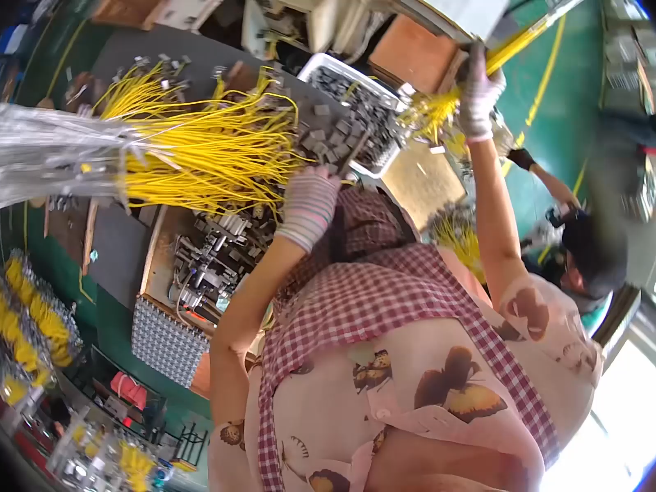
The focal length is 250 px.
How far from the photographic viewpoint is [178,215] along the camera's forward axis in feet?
2.200

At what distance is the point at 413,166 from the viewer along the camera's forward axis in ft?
4.367

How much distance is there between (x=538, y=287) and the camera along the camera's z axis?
0.181 meters

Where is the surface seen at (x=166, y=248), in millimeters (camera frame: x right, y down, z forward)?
(-506, 11, 675)

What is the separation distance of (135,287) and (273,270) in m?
0.779

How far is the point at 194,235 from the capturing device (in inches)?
25.71

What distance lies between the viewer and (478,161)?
0.303 meters

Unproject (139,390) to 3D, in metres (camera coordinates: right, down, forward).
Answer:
(-2.250, 1.756, 1.994)

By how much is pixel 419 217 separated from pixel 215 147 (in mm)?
1360

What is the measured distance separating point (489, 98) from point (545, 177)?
2.704 feet

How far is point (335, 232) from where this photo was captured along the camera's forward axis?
43.7 centimetres

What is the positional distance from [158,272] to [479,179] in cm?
90.2

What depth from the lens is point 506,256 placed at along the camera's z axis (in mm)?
301

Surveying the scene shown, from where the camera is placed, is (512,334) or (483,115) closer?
(512,334)

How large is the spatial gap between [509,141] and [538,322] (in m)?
1.747

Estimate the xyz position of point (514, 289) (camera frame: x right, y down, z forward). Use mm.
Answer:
(193, 47, 206)

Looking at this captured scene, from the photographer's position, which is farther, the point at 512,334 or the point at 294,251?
the point at 294,251

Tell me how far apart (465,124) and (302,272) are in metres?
0.361

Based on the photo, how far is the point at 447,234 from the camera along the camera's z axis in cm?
112.3

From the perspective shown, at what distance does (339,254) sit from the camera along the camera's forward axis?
42.6cm
